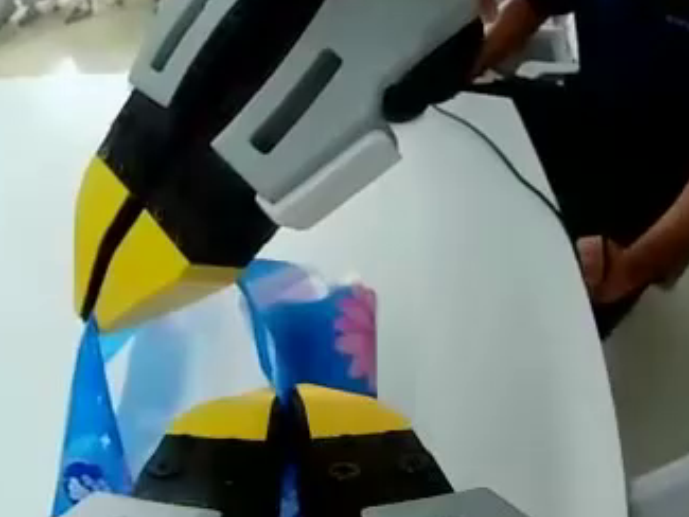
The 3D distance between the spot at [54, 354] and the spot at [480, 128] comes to 19 inches.
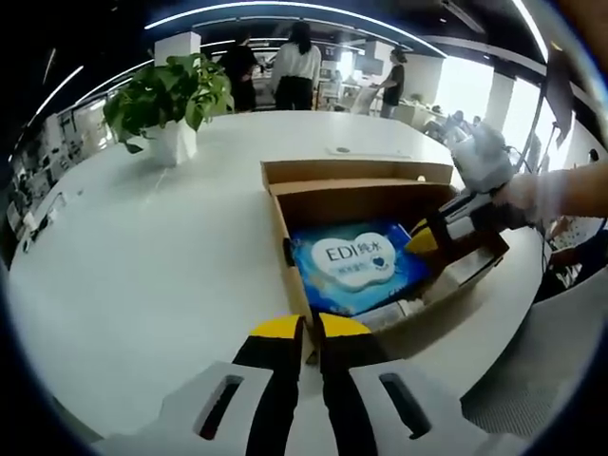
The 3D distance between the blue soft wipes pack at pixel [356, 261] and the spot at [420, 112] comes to 174 inches.
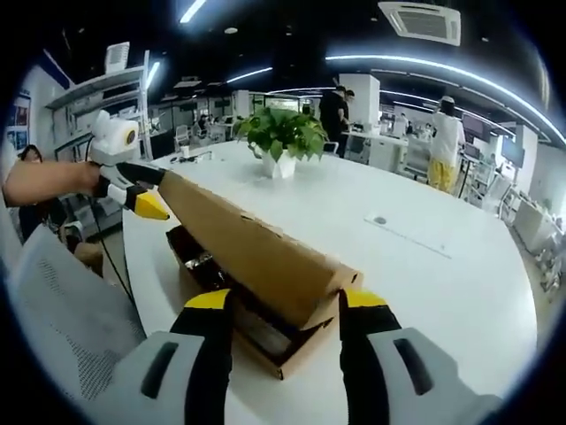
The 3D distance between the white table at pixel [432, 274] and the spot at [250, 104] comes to 272 inches.
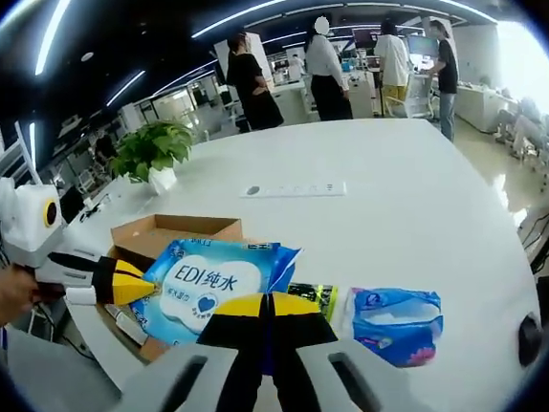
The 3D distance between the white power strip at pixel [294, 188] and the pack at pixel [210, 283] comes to 16 inches.
